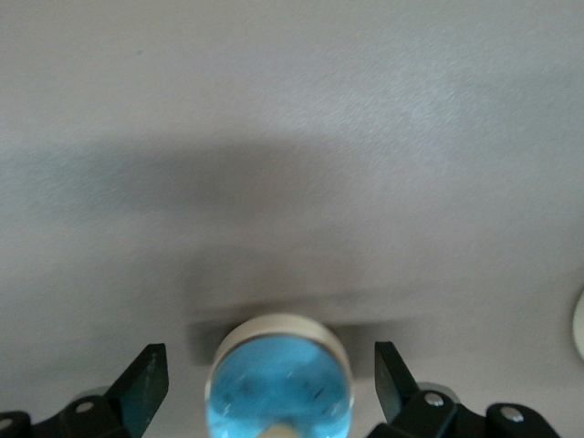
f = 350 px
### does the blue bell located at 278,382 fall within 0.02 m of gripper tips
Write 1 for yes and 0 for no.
0

